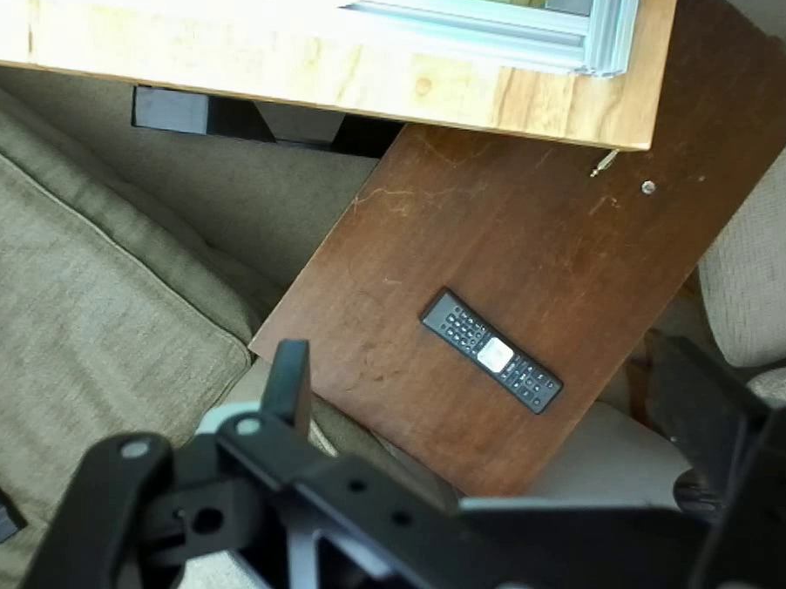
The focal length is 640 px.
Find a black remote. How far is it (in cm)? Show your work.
Pixel: (450, 320)
Edge pixels: (431, 303), (551, 399)
Size in pixels = sqrt((551 - 431)^2 + (399 - 303)^2) = 154 px
Real size: about 18.7 cm
Distance = focal length * real size / size in pixels = 640 * 18.7 / 154 = 77.7 cm
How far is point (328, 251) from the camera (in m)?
0.74
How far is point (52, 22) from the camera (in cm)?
46.6
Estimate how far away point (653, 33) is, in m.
0.51
